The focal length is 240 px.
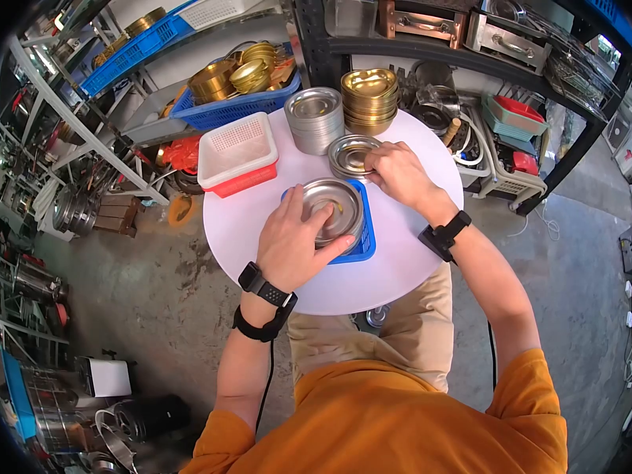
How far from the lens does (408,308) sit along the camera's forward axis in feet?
1.811

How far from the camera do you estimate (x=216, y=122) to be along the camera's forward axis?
2.762 feet

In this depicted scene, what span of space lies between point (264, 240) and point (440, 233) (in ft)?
0.834

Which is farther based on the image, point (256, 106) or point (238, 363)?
point (256, 106)

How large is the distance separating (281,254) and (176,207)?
1.489 metres

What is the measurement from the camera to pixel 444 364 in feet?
1.452

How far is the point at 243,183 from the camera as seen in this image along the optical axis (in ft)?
1.604

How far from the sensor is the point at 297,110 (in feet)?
1.471

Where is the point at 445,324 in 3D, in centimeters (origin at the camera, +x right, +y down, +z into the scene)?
(29.6, 20.2, 47.2)

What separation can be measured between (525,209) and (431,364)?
1211 millimetres

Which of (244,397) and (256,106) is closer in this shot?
(244,397)

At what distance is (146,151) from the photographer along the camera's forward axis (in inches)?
47.97

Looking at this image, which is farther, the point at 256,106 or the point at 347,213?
the point at 256,106

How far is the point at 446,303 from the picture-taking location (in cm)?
51.6

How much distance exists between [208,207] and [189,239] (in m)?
1.022

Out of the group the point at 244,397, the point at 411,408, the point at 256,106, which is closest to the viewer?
the point at 411,408

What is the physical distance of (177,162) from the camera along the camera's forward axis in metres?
1.244

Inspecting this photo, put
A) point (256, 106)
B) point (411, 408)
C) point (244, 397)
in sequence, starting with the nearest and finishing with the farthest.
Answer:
1. point (411, 408)
2. point (244, 397)
3. point (256, 106)

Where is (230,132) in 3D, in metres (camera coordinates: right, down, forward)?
(-0.212, -0.254, 0.529)

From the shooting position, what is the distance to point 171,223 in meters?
1.425

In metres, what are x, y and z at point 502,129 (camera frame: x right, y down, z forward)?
(0.803, -0.471, 0.740)

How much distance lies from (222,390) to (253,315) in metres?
0.158

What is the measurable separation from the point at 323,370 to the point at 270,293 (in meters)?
0.334
